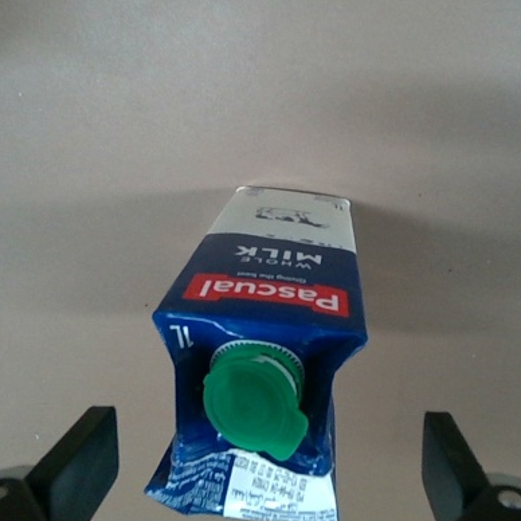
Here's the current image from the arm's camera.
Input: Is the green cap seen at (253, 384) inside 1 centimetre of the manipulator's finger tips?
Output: No
